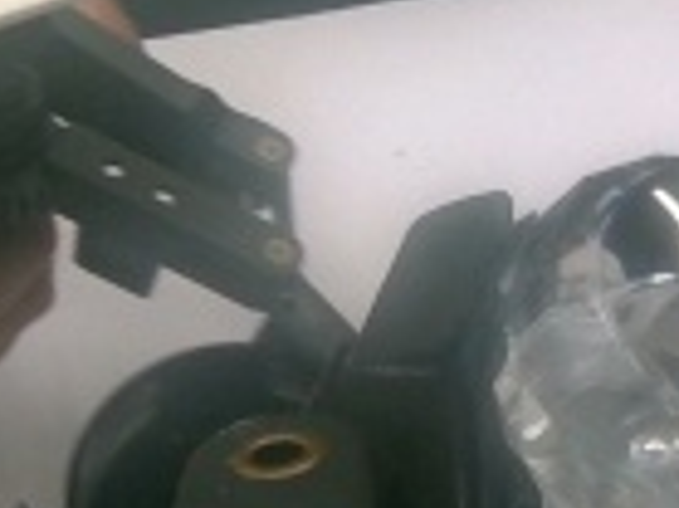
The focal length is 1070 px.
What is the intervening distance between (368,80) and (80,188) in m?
0.28

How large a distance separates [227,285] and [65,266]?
6.97 inches

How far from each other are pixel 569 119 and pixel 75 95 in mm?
271

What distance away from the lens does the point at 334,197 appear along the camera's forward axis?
41.1 cm

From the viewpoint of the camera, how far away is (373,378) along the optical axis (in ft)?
0.25

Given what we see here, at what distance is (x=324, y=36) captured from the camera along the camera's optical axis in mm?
511

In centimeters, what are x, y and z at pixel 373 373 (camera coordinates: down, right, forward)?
(0.8, 0.3, 7.5)

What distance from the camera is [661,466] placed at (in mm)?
73

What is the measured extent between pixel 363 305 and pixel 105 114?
0.16m

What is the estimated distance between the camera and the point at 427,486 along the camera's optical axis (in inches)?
2.98

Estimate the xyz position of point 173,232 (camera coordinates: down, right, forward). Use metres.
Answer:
(-0.004, -0.030, 0.216)

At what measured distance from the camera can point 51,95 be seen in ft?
0.72

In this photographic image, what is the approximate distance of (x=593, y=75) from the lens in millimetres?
473

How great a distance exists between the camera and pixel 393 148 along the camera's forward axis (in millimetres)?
434

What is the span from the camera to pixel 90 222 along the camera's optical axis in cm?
22.6

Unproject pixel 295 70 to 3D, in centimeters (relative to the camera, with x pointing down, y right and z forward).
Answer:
(-8.1, -1.7, 48.8)
